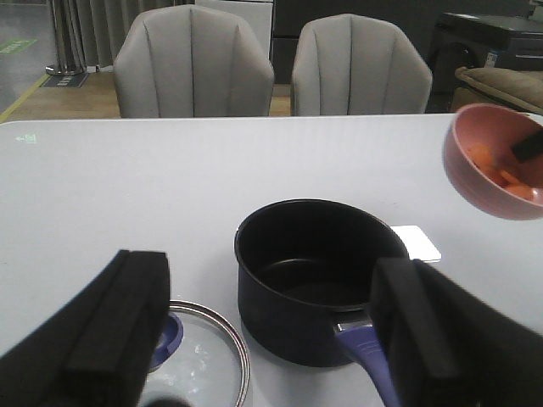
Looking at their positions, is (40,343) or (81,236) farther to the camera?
(81,236)

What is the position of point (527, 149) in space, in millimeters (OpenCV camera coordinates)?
(258, -35, 424)

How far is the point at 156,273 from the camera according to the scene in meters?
0.09

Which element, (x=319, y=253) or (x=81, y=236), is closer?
(x=319, y=253)

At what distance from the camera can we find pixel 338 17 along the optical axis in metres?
1.40

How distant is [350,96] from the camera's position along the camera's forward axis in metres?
1.44

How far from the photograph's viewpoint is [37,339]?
0.07 m

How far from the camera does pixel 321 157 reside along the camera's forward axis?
78.6 cm

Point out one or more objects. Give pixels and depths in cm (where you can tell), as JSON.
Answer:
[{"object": "pot", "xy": [314, 280], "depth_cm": 48.4}, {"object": "glass lid", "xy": [208, 360]}]

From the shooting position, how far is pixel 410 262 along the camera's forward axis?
102 mm

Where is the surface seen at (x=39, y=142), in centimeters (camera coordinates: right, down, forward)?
(-42.5, -7.6, 76.7)

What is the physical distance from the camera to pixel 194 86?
1353 millimetres

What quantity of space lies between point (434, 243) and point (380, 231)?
168mm

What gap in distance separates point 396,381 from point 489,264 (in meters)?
0.51

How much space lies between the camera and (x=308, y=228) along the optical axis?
0.48 meters

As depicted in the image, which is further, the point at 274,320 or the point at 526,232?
the point at 526,232

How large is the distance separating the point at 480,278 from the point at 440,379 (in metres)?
0.49

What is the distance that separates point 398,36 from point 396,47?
0.04 meters
